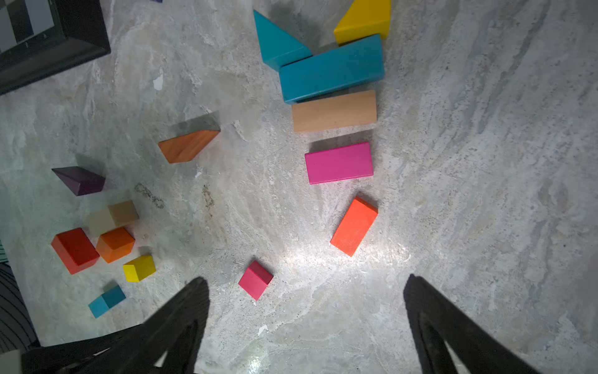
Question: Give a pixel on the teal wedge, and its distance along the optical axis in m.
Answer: 277,43, 0.179 m

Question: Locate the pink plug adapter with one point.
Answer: This photo doesn't show any pink plug adapter.

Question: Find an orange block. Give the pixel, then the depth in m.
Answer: 353,226, 0.201 m

